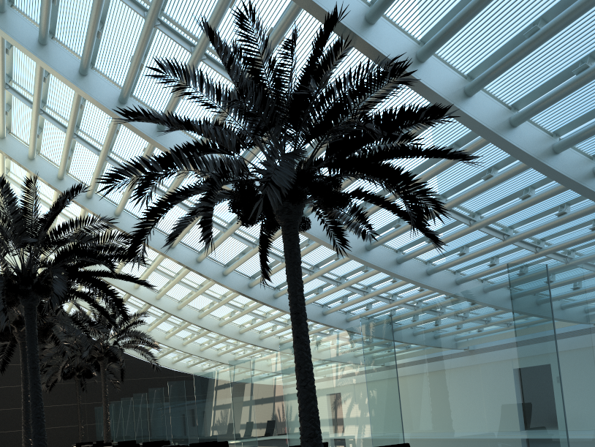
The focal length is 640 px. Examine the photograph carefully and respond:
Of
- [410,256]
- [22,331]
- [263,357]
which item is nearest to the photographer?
[263,357]

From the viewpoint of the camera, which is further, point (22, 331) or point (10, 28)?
point (22, 331)

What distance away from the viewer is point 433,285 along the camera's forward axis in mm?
17000

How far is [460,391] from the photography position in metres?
7.47

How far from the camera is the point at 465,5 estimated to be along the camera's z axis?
987 cm

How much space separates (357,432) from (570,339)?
4.37m

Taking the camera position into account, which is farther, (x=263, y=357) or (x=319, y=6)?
(x=263, y=357)

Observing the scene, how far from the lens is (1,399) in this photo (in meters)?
33.6

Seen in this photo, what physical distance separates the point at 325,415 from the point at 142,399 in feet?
48.5

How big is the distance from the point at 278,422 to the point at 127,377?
26747 mm

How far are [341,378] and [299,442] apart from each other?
1633mm

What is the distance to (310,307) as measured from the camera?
22105 mm

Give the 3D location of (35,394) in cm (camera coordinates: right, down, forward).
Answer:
(-526, 336, 1230)

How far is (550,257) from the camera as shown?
15.0 metres

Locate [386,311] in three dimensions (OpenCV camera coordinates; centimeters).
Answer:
(309, 302, 2211)

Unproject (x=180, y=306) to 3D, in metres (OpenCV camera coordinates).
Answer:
(-4.81, 3.33, 25.94)

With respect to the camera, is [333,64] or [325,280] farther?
[325,280]

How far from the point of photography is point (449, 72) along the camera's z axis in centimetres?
1067

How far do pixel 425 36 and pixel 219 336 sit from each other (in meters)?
21.7

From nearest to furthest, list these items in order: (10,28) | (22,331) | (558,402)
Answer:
(558,402)
(10,28)
(22,331)

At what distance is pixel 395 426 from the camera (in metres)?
8.44

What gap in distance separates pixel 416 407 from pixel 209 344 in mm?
23849

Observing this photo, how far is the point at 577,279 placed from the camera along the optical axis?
6138mm
